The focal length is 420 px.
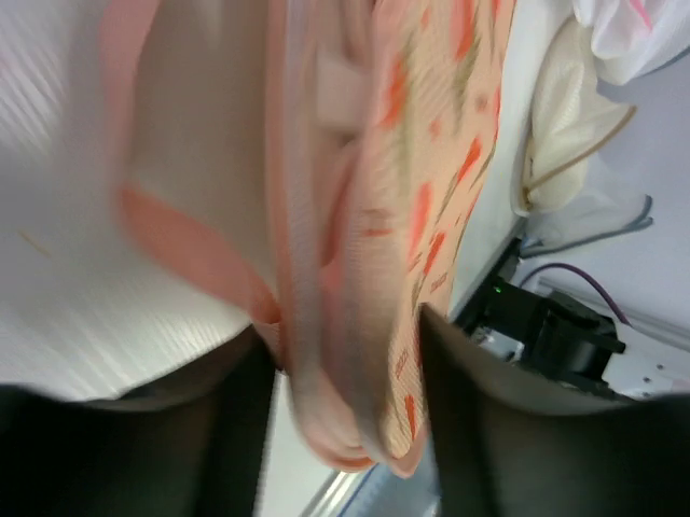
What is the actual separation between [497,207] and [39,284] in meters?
0.43

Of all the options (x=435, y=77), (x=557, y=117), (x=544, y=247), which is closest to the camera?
(x=435, y=77)

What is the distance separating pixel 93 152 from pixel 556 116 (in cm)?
42.4

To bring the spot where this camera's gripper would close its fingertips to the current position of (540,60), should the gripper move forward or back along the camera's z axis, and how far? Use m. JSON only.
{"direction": "forward", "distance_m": 0.259}

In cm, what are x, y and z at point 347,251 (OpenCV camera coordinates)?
(-0.1, -0.2, 11.1)

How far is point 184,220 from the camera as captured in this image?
0.504 ft

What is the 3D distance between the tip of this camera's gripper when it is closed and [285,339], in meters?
0.04

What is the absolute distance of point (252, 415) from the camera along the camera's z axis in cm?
10.8

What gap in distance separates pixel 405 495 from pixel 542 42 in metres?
0.58

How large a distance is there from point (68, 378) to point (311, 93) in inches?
4.78

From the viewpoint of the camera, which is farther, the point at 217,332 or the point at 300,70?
the point at 217,332

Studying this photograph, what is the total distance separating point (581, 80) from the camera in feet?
1.34

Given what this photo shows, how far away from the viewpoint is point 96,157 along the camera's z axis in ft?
0.40

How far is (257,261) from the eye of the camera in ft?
0.63

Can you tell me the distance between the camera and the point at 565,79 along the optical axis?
1.337 ft

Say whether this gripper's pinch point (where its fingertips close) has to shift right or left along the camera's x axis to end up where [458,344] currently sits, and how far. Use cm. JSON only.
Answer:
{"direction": "right", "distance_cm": 2.9}

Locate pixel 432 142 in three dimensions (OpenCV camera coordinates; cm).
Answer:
(2.6, -3.8, 13.5)

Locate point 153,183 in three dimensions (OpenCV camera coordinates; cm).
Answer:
(-6.5, -2.6, 13.9)

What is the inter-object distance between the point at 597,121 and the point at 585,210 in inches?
4.81

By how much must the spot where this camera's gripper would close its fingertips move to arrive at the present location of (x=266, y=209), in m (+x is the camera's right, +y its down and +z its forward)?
(-0.035, -0.041, 0.036)

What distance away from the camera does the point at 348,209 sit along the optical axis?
0.362 ft

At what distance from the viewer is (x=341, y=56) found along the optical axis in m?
0.11

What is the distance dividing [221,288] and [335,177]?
0.09m

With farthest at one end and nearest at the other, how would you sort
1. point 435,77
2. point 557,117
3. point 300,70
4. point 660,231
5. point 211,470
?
point 660,231
point 557,117
point 435,77
point 300,70
point 211,470

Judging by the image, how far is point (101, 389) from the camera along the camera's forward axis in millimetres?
151

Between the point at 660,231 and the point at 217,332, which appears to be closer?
the point at 217,332

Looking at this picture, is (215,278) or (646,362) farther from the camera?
(646,362)
